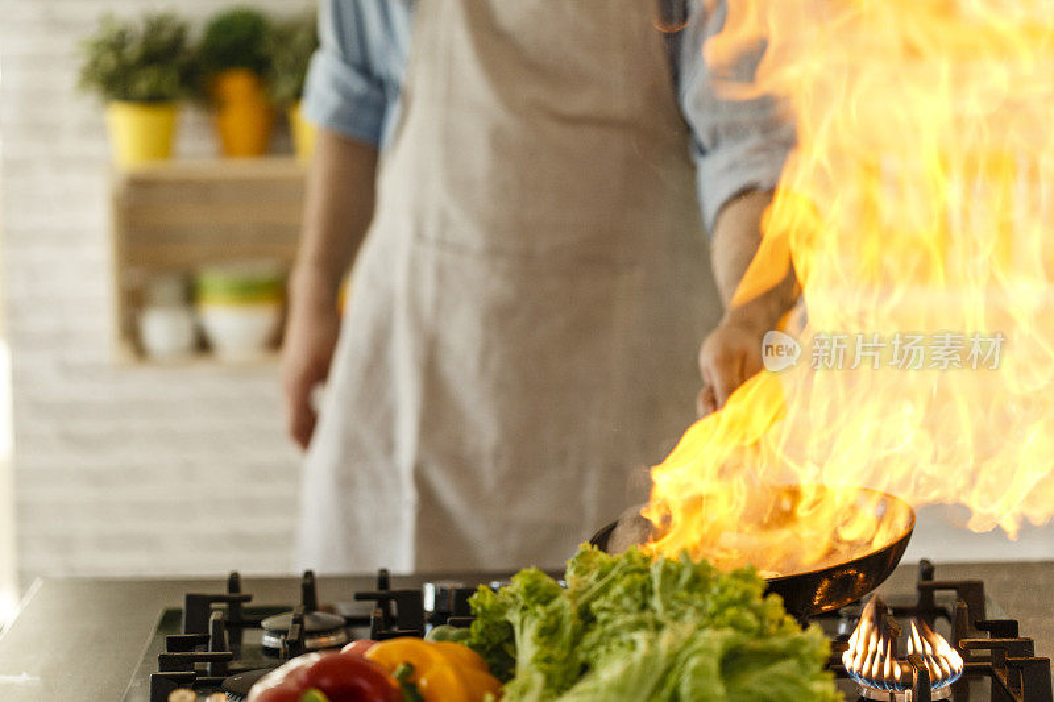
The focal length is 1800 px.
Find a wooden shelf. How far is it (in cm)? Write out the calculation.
Position in the image: (198, 224)
Opposite edges: (113, 266), (303, 169)
Span in the image = √((303 − 113)² + (266 − 169)²) = 213 px
Real span ≈ 36.4 cm
Distance = focal length × real span ÷ span in the image = 1800 × 36.4 ÷ 213 = 307.6 cm
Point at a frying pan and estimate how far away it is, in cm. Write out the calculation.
Position in the image: (832, 577)
Opposite edges: (594, 545), (897, 561)
Span in the image = √((897 − 594)² + (561 − 545)²) = 303 px
Real span ≈ 26.7 cm
Distance = focal length × real span ÷ span in the image = 1800 × 26.7 ÷ 303 = 158.6 cm
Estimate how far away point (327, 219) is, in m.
2.21
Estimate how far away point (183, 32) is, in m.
2.94
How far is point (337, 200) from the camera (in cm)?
220.9
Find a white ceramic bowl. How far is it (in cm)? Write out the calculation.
Position in the image: (240, 328)
Opposite edges: (202, 328), (277, 329)
Span in the image = √((277 − 202)² + (329 − 328)²) = 75 px
Real span ≈ 12.3 cm
Distance = focal length × real span ÷ span in the image = 1800 × 12.3 ÷ 75 = 295.2 cm
